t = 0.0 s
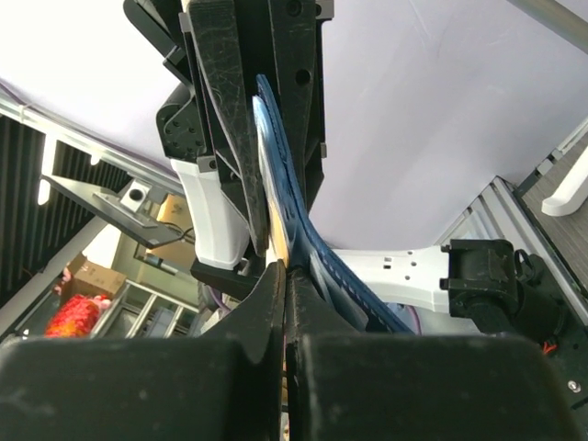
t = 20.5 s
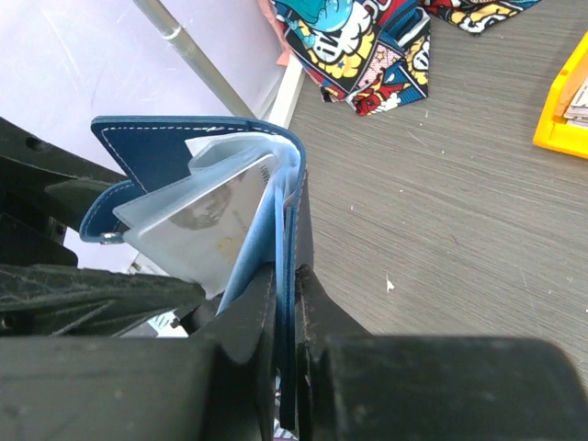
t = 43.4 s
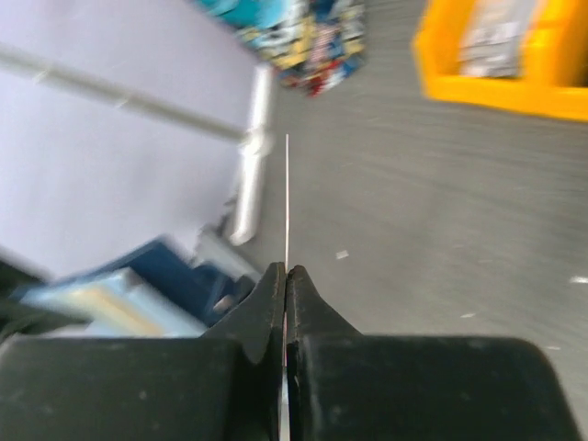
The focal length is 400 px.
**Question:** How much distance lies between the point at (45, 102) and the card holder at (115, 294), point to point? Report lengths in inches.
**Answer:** roughly 20.2 inches

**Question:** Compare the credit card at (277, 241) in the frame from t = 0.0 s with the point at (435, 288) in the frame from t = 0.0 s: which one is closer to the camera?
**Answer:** the credit card at (277, 241) in the frame from t = 0.0 s

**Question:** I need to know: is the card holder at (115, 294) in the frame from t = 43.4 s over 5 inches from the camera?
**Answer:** yes

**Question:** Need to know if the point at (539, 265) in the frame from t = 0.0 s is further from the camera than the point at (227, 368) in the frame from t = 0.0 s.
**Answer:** yes

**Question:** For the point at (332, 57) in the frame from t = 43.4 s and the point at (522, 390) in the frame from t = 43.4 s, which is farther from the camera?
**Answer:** the point at (332, 57) in the frame from t = 43.4 s

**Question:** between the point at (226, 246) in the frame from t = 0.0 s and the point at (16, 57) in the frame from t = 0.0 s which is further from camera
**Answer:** the point at (16, 57) in the frame from t = 0.0 s

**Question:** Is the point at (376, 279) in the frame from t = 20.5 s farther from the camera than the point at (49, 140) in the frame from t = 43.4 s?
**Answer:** no

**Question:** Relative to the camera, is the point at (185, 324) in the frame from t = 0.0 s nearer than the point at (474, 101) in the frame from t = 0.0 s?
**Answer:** no

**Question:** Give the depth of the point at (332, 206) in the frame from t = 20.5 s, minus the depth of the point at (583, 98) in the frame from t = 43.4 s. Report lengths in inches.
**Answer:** 10.0 inches

